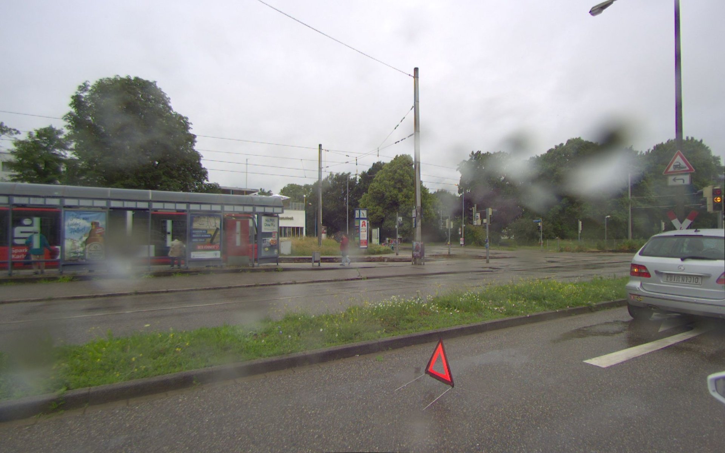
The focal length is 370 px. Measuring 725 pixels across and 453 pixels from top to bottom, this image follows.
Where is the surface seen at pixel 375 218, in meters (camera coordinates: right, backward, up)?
(1.86, -66.78, 1.91)

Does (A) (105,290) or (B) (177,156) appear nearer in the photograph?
(A) (105,290)

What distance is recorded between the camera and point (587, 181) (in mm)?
57771

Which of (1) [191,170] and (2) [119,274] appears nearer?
(2) [119,274]

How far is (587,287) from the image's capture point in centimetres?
809

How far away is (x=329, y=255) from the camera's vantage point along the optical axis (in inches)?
1080

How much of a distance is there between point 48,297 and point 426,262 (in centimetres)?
1588

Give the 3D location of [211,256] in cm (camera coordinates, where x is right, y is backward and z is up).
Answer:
(-632, -1530, -110)

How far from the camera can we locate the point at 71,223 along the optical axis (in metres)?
12.9

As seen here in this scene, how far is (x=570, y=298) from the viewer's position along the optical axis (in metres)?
7.33

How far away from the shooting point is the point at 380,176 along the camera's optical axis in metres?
66.7

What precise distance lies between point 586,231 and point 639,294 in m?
59.2

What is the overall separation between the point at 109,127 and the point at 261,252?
108 feet

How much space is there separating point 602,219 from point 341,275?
5550 cm

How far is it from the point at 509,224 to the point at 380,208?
22.2m

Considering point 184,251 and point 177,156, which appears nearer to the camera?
point 184,251

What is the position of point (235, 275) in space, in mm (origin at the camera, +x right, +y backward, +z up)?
(-5002, -14277, -1707)

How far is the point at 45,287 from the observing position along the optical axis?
10915mm

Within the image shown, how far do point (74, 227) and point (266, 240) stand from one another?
6.84 metres

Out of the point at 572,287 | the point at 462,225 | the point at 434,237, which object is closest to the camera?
the point at 572,287

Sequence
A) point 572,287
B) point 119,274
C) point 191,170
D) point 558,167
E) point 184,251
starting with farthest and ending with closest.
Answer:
1. point 558,167
2. point 191,170
3. point 184,251
4. point 119,274
5. point 572,287

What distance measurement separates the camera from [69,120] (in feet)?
134

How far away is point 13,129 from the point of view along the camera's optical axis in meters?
49.6
